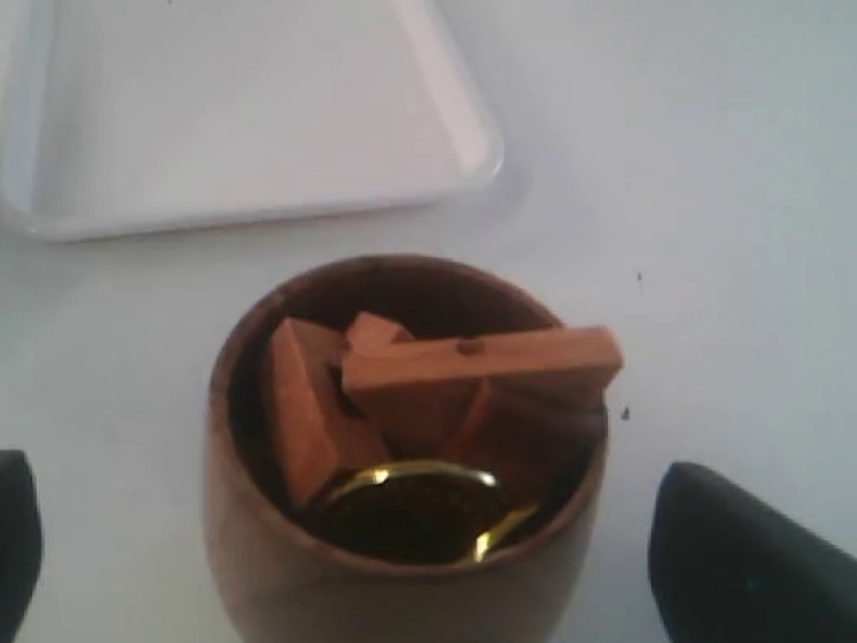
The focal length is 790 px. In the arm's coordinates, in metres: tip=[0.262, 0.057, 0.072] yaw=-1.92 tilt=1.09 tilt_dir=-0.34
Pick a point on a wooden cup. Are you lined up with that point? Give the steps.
Wooden cup: at (391, 634)
Where the gripper would land if lowered vertically: (350, 565)
Error right in the image ≈ 0.006 m
Error up in the image ≈ -0.011 m
Image right, in the arm's axes = (cos(yaw), sin(yaw)) = (cos(-1.92), sin(-1.92)) = (-0.342, -0.940)
Image up, in the arm's axes = (-sin(yaw), cos(yaw)) = (0.940, -0.342)
Move = error right × image right + error up × image up = 0.006 × (-0.342, -0.940) + (-0.011) × (0.940, -0.342) = (-0.012, -0.002) m
New position = tip + move = (0.262, 0.057) + (-0.012, -0.002) = (0.250, 0.055) m
Length of the move = √((-0.012)² + (-0.002)²) = 0.012 m
Lined up (within 0.02 m)? 0.012 < 0.02, so yes
